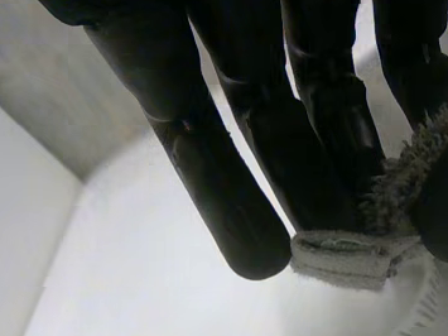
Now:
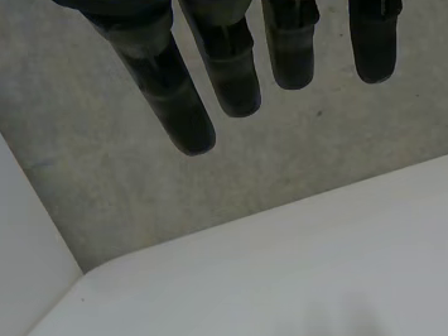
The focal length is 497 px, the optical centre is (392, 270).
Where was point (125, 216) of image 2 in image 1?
[102, 116]
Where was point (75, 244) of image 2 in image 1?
[64, 157]
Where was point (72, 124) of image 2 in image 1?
[9, 27]
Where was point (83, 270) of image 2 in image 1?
[82, 180]
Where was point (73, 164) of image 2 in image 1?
[29, 73]
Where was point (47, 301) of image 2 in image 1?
[63, 213]
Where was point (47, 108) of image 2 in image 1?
out of view
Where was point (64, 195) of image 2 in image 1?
[34, 108]
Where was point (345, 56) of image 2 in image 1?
out of view
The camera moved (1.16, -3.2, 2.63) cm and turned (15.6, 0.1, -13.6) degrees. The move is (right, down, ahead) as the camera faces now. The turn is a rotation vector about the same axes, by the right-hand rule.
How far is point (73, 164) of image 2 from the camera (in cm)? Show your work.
Match in image 1: (29, 73)
Lens distortion: too large to triangulate
Estimated depth ≈ 60.7 cm
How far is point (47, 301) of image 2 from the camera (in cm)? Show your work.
Match in image 1: (63, 213)
Lens distortion: too large to triangulate
Estimated depth ≈ 53.5 cm
